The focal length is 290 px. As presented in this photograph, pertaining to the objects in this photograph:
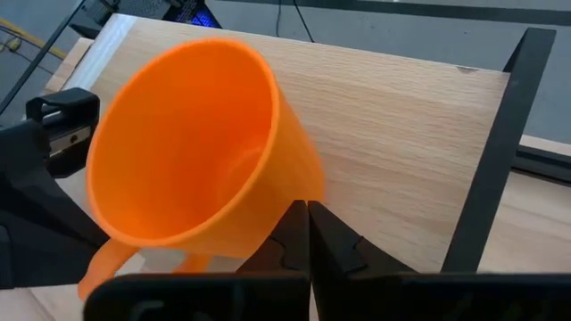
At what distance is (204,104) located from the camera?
0.144 meters

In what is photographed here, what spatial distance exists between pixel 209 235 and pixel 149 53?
0.861 feet

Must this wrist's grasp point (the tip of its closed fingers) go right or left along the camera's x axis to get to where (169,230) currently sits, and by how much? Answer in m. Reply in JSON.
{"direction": "left", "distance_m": 0.062}

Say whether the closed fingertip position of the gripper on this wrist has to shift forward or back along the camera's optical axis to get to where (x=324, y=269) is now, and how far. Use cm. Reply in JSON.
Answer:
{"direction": "back", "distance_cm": 3.0}

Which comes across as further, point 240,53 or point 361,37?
point 361,37

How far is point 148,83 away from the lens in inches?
5.00

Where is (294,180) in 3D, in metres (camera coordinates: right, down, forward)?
(0.004, 0.007, 0.114)

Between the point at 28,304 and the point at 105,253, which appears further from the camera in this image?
the point at 28,304

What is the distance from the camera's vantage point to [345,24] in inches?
57.44

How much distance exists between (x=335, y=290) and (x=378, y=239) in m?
0.094

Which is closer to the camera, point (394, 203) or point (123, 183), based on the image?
point (123, 183)

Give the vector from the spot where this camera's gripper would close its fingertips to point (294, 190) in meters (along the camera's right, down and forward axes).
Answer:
(-0.007, -0.008, 0.008)

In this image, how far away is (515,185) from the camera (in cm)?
27.1

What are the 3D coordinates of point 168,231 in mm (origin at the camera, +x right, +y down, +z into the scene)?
(-52, 30, 129)

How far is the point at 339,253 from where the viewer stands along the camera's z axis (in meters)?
0.069

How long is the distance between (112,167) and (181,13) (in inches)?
40.07

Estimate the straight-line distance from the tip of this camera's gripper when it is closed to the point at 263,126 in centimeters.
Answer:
6.7

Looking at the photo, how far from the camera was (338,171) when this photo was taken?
7.03 inches

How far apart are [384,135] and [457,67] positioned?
0.201ft

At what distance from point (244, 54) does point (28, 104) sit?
0.467 feet

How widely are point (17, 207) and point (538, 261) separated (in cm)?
35.5

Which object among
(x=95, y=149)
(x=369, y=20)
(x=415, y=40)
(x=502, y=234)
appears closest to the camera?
(x=95, y=149)

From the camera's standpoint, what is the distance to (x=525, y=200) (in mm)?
264

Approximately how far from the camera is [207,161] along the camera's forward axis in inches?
6.47

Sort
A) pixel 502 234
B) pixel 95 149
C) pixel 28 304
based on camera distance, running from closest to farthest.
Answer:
pixel 95 149, pixel 502 234, pixel 28 304

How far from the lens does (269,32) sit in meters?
1.630

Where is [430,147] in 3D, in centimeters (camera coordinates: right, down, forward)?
(8.2, -0.9, 16.4)
